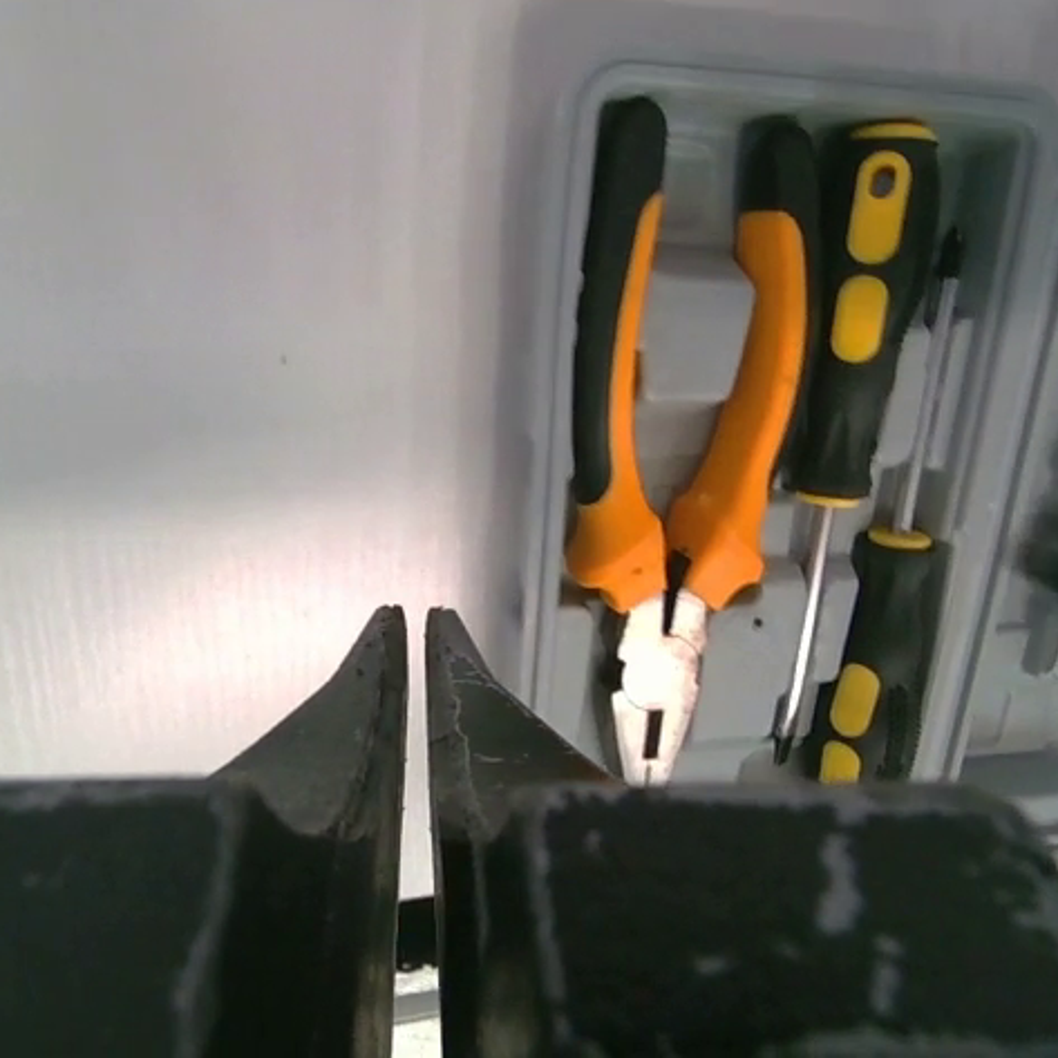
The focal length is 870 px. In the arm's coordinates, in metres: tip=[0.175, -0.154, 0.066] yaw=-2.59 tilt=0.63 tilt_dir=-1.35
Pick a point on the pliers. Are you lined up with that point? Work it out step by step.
Pliers: at (622, 555)
Where the gripper would land, going straight down: (360, 535)
Gap right in the image ≈ 0.055 m
Gap up in the image ≈ -0.002 m
Image right, in the arm's axes = (cos(yaw), sin(yaw)) = (cos(-2.59), sin(-2.59)) = (-0.852, -0.524)
Image up, in the arm's axes = (-sin(yaw), cos(yaw)) = (0.524, -0.852)
Move = gap right * image right + gap up * image up = 0.055 * (-0.852, -0.524) + (-0.002) * (0.524, -0.852) = (-0.048, -0.027) m
Target = tip + move = (0.175, -0.154) + (-0.048, -0.027) = (0.127, -0.181) m
Distance to move = sqrt((-0.048)^2 + (-0.027)^2) = 0.055 m
Lined up (within 0.02 m)? 0.055 >= 0.02, so no
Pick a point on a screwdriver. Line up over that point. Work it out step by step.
Screwdriver: at (880, 191)
Where the gripper would land, going straight down: (360, 535)
Gap right in the image ≈ 0.114 m
Gap up in the image ≈ 0.075 m
Image right, in the arm's axes = (cos(yaw), sin(yaw)) = (cos(-2.59), sin(-2.59)) = (-0.852, -0.524)
Image up, in the arm's axes = (-sin(yaw), cos(yaw)) = (0.524, -0.852)
Move = gap right * image right + gap up * image up = 0.114 * (-0.852, -0.524) + 0.075 * (0.524, -0.852) = (-0.058, -0.124) m
Target = tip + move = (0.175, -0.154) + (-0.058, -0.124) = (0.117, -0.278) m
Distance to move = sqrt((-0.058)^2 + (-0.124)^2) = 0.137 m
Lined up before the move (within 0.02 m)? 0.137 >= 0.02, so no
